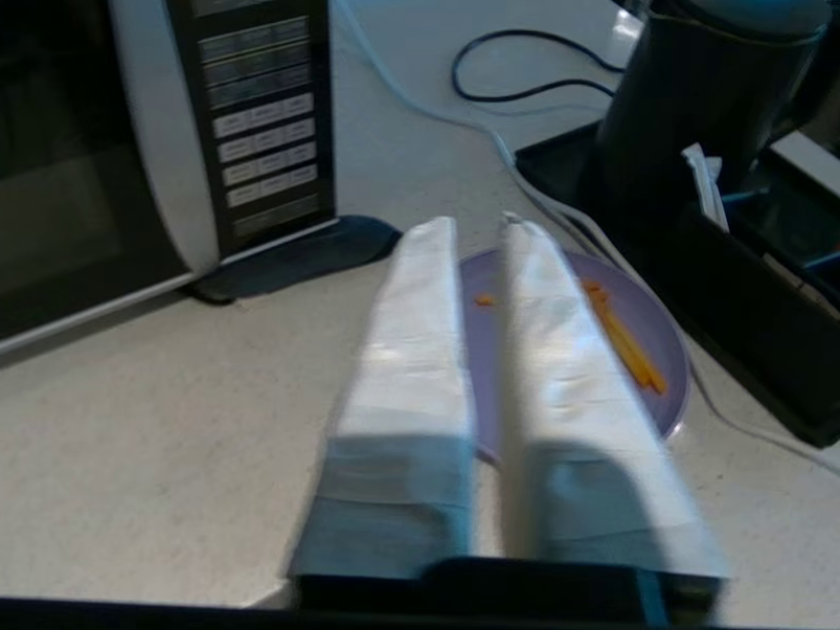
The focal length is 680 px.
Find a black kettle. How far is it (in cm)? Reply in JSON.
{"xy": [751, 28], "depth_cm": 44.2}
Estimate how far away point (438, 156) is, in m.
0.66
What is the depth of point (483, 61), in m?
0.78
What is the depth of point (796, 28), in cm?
44.6
